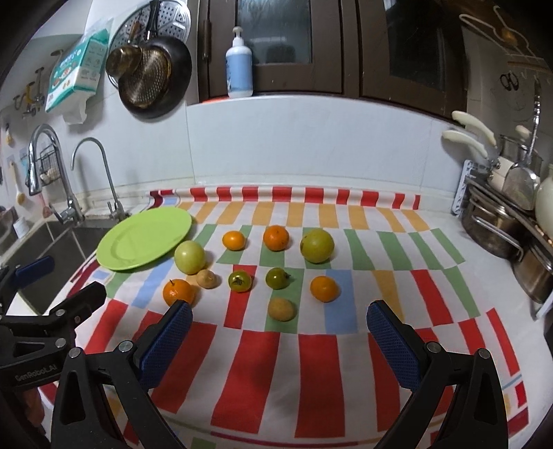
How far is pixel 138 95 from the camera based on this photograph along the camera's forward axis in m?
0.339

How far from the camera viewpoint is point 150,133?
1.434 ft

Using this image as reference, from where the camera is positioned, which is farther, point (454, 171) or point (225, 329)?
point (454, 171)

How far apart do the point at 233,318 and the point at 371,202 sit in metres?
0.409

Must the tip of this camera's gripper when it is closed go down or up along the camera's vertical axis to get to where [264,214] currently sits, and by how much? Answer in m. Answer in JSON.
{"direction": "up", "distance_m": 0.086}

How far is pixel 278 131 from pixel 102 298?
0.444 meters

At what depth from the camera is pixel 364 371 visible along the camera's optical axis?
0.173m

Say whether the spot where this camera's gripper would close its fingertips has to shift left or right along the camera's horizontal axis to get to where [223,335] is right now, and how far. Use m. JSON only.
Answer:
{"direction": "left", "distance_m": 0.064}

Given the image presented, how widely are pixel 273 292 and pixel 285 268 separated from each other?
4.9 cm

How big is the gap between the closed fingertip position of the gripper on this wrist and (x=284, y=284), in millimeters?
143

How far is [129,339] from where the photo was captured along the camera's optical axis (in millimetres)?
195

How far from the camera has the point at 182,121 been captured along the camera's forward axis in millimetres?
423

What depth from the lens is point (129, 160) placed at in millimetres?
482

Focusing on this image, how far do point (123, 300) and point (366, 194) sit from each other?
1.730 ft

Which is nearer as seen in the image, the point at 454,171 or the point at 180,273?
the point at 180,273

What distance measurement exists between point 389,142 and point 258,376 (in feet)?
1.674

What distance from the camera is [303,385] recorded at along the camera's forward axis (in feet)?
0.550

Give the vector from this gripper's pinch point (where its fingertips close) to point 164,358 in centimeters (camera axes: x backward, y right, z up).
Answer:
(5.9, -5.0, -1.5)

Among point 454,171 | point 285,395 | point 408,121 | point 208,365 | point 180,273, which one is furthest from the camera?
point 454,171

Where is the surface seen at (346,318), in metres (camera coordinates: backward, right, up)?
(-0.233, 0.080, -0.097)

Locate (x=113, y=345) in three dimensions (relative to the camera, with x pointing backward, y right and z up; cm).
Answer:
(-18.1, -21.1, -13.7)

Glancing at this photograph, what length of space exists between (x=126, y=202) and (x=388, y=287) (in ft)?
2.351

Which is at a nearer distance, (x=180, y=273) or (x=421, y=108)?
(x=180, y=273)

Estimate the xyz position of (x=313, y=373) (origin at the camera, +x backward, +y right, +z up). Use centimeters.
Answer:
(-17.8, 3.3, -13.5)

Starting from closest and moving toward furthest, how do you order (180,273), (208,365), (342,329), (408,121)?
1. (208,365)
2. (342,329)
3. (180,273)
4. (408,121)

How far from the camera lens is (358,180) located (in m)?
0.474

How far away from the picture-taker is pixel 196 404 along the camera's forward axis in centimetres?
14.5
